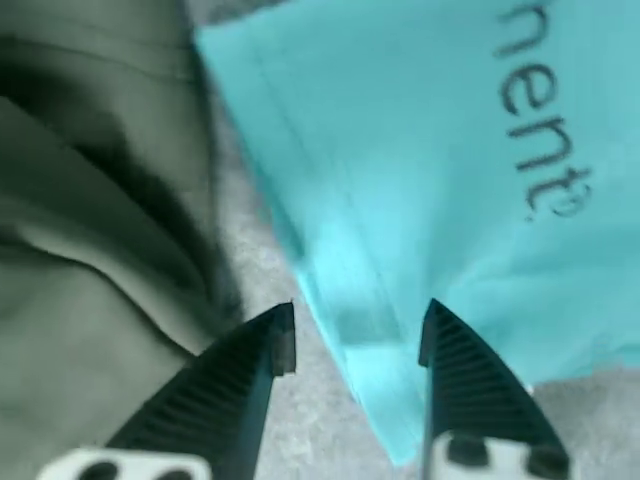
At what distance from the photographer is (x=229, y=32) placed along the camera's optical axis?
10.4 centimetres

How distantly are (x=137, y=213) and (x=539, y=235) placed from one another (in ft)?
0.373

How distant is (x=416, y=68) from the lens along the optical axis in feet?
0.363

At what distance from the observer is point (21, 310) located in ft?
0.309

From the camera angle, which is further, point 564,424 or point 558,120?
point 564,424

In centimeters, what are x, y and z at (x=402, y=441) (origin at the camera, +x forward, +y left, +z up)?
(17.7, -3.3, -7.8)

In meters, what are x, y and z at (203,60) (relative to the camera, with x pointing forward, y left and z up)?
(0.107, 0.027, 0.043)

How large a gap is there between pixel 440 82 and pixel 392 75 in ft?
0.040

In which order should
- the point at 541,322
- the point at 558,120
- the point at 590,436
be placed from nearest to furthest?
the point at 558,120 → the point at 541,322 → the point at 590,436

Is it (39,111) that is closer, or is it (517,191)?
(39,111)

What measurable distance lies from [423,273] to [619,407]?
0.415 feet

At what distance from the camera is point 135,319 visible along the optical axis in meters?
0.109

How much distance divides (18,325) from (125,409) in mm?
39

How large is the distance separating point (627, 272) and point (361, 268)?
8.4 centimetres

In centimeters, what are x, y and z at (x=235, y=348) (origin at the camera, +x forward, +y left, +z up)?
(10.8, 2.0, -2.6)

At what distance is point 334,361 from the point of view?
0.163 metres

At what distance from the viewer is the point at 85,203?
9.8 cm

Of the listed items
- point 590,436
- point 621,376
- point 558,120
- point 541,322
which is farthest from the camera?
point 590,436

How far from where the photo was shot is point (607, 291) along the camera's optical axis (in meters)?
0.145

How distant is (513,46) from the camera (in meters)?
0.110

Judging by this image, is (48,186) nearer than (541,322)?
Yes

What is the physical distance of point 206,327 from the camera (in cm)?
12.2

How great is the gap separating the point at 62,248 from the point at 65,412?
0.162 feet
